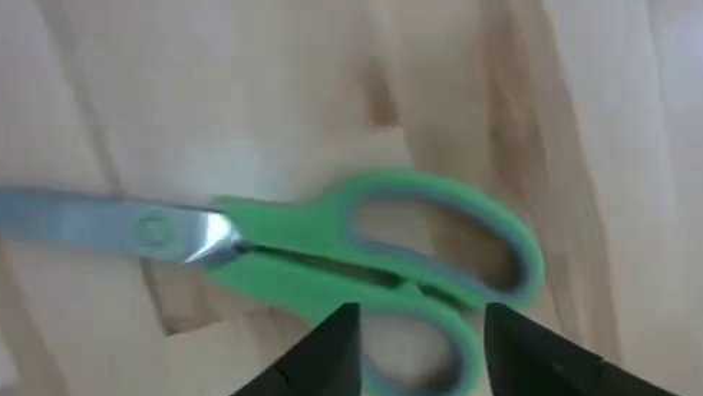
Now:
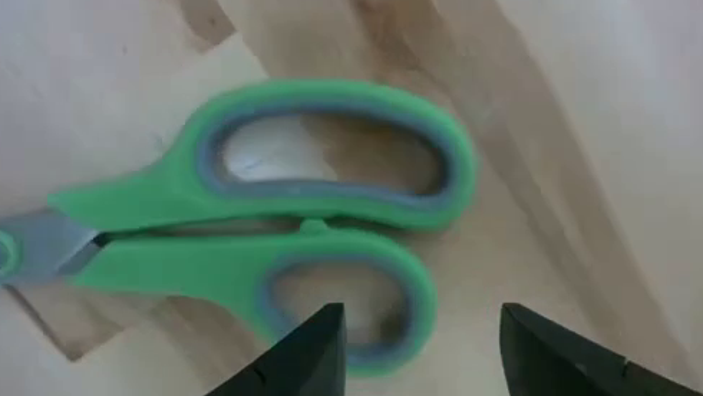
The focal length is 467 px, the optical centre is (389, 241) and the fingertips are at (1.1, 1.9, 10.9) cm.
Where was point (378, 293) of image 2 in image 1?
[435, 351]
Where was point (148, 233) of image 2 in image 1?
[283, 255]
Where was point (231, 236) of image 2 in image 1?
[339, 275]
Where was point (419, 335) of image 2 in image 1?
[461, 394]
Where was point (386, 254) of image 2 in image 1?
[454, 324]
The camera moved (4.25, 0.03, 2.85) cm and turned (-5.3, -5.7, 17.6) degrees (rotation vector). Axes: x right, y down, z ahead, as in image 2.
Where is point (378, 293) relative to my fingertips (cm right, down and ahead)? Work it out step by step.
Match in image 1: (435, 351)
Lens distortion: small
Corrected for the turn = (435, 351) rotated by (5.3, 5.7, -17.6) degrees = (506, 282)
Shift in x = 506 - 378 = 128 px
Pixels from centre = 506 - 389 = 117 px
Depth = (focal length × move right - pixels from centre × move ahead) / shift = (467 × 4.25 - 117 × 2.85) / 128 = (1984.75 - 333.45) / 128 = 1651.3 / 128 = 12.9 cm
Right of the camera = (x - centre x) × depth / focal length = (378 - 389) × 12.9 / 467 = -0.3 cm
Down from the camera = (y - centre y) × depth / focal length = (293 - 241) × 12.9 / 467 = 1.4 cm
From the fingertips = (right, down, depth) - fingertips = (-0.3, 1.4, 12.9) - (1.1, 1.9, 10.9) = (-1.4, -0.5, 2.0) cm
Would closing now pinch that exact spot? no
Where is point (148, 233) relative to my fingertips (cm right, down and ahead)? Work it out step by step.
Match in image 1: (283, 255)
Lens distortion: small
Corrected for the turn = (283, 255) rotated by (5.3, 5.7, -17.6) degrees = (333, 236)
Shift in x = 333 - 148 = 185 px
Pixels from centre = 333 - 389 = -56 px
Depth = (focal length × move right - pixels from centre × move ahead) / shift = (467 × 4.25 - (-56) × 2.85) / 185 = (1984.75 - (-159.6)) / 185 = 2144.35 / 185 = 11.6 cm
Right of the camera = (x - centre x) × depth / focal length = (148 - 389) × 11.6 / 467 = -6.0 cm
Down from the camera = (y - centre y) × depth / focal length = (233 - 241) × 11.6 / 467 = -0.2 cm
From the fingertips = (right, down, depth) - fingertips = (-6.0, -0.2, 11.6) - (1.1, 1.9, 10.9) = (-7.1, -2.1, 0.7) cm
Would closing now pinch that exact spot? no
